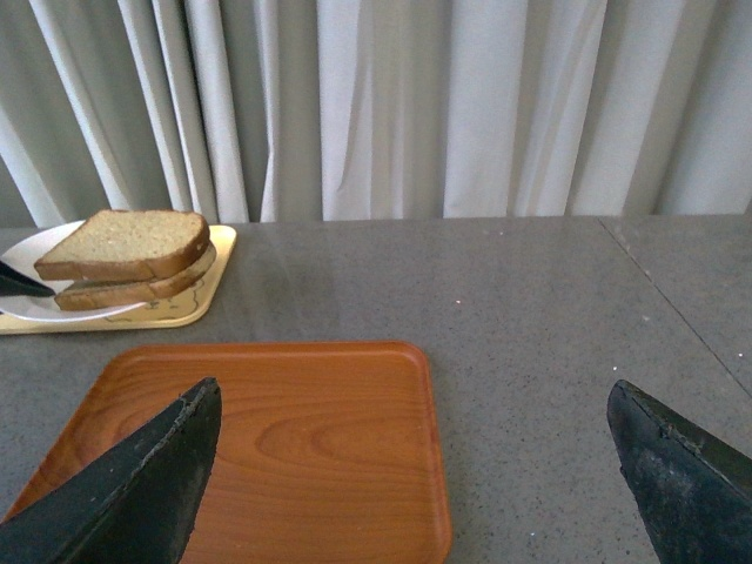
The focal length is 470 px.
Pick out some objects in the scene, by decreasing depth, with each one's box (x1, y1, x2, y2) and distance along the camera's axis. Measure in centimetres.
1. white curtain: [0, 0, 752, 227]; 61.4 cm
2. yellow tray: [0, 226, 236, 335]; 53.5 cm
3. bread slice: [34, 210, 210, 281]; 47.8 cm
4. bread slice: [54, 243, 216, 310]; 46.5 cm
5. brown wooden tray: [8, 342, 451, 564]; 36.7 cm

